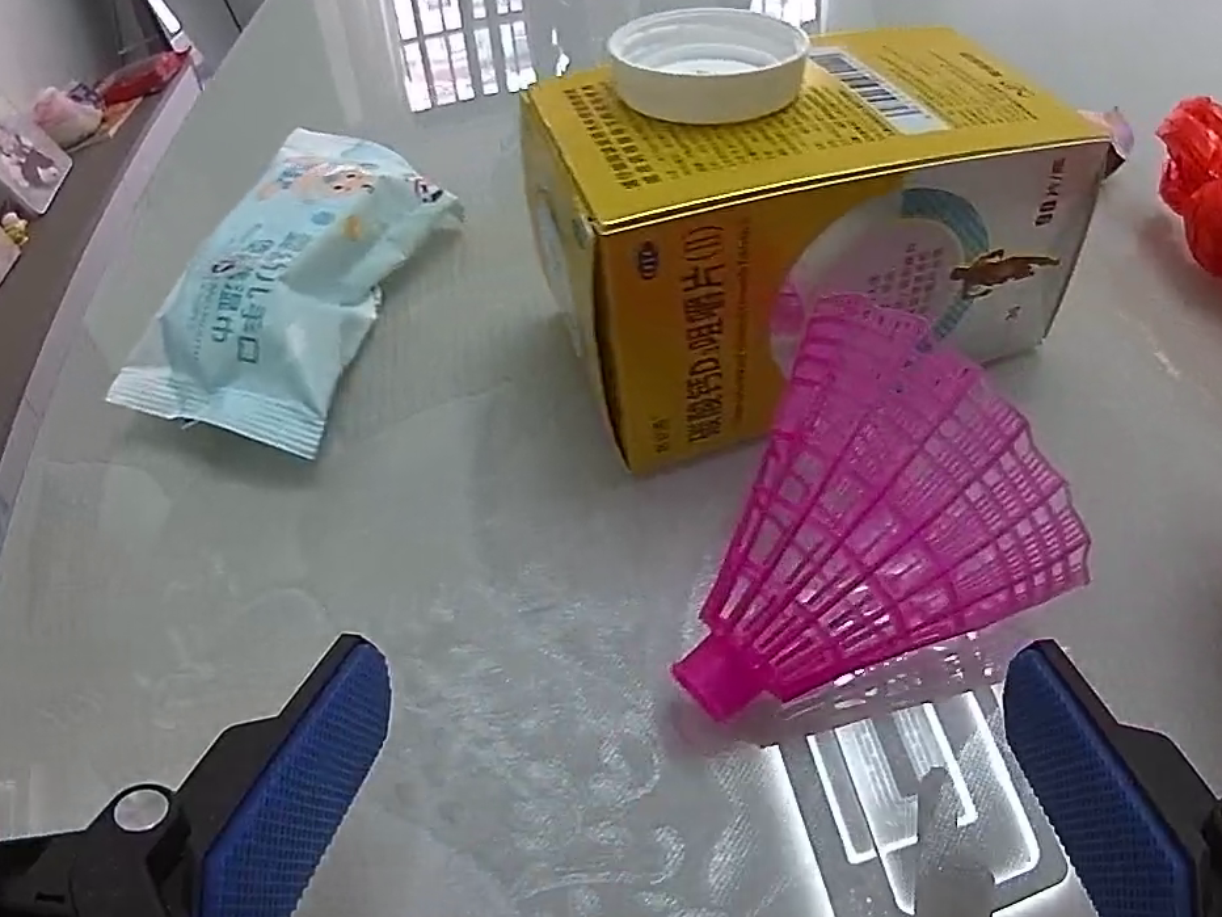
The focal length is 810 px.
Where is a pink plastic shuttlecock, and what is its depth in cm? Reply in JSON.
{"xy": [894, 503], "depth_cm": 12.6}
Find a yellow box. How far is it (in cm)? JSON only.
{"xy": [763, 202], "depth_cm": 13.6}
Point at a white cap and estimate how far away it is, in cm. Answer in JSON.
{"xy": [709, 66], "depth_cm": 15.0}
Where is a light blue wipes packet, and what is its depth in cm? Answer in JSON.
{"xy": [291, 294], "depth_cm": 18.1}
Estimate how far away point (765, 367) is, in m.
0.165
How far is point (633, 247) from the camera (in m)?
0.133
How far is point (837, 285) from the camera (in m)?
0.155
